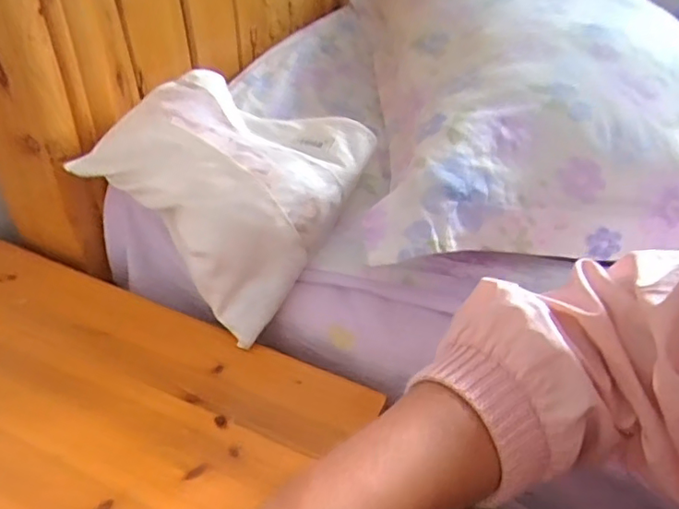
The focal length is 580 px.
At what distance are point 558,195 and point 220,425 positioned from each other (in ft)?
0.91

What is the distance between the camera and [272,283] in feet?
1.41

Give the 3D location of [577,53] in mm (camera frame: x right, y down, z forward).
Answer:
(188, -159, 454)

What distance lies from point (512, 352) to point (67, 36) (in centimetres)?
39.4

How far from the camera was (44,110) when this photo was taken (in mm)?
440

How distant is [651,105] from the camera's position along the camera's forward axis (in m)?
0.42

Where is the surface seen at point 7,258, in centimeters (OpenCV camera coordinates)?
(-29.5, 0.4, 51.2)

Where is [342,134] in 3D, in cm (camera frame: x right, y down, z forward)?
(0.3, -9.9, 47.3)

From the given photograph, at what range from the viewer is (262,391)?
0.41 meters

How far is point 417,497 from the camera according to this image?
0.795 feet

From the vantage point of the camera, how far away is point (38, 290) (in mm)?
484

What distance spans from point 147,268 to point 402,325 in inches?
9.41

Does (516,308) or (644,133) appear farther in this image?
(644,133)

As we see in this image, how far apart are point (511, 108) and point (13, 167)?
403mm

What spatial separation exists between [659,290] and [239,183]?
10.77 inches

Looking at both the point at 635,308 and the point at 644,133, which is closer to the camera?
the point at 635,308

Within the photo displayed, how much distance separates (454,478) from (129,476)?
0.690ft

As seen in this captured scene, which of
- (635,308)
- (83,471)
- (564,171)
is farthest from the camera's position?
(564,171)

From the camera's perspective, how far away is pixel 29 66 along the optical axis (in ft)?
1.37

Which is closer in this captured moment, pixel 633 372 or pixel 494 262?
pixel 633 372

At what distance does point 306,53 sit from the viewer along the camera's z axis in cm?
70.4

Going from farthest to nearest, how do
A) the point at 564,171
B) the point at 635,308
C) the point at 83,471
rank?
the point at 564,171
the point at 83,471
the point at 635,308

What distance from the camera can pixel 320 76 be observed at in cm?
68.4
